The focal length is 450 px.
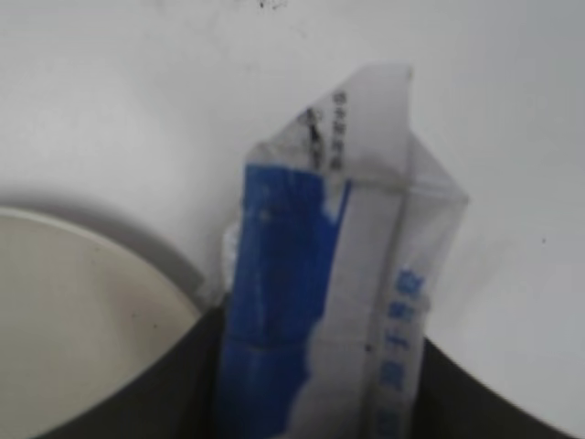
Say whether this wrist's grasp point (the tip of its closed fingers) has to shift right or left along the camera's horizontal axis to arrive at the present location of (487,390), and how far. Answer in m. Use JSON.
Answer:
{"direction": "right", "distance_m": 0.030}

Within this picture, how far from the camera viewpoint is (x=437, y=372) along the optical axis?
0.080m

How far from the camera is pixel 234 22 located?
185mm

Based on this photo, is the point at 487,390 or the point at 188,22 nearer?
the point at 487,390

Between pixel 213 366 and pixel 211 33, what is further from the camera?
pixel 211 33

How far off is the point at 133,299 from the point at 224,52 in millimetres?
111

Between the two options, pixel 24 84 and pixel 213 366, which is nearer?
pixel 213 366

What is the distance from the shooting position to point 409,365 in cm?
8.3

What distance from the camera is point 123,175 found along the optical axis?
0.630 feet

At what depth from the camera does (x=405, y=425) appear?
0.079 meters

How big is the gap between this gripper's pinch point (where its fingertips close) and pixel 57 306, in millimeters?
121

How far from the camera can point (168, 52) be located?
18.4cm

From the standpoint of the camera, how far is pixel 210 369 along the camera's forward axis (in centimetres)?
8.3

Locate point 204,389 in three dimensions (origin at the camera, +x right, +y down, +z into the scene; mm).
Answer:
(-15, 32, 77)

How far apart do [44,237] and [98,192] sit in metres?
0.027

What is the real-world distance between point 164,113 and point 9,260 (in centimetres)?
8.5

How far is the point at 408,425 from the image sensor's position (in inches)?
3.06

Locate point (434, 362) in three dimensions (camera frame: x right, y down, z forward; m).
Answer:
(0.026, 0.029, 0.083)

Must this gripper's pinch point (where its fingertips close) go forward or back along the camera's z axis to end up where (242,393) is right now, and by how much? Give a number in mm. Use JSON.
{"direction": "back", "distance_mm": 50}

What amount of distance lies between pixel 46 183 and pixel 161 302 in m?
0.069

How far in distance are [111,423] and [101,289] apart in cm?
13.8

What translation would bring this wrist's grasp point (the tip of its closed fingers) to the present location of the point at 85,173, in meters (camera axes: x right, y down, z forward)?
(-0.089, -0.045, 0.069)

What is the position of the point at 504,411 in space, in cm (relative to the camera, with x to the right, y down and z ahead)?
(3.2, 3.1, 6.8)

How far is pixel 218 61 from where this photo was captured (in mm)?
187

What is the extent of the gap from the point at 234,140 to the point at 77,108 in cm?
6.4
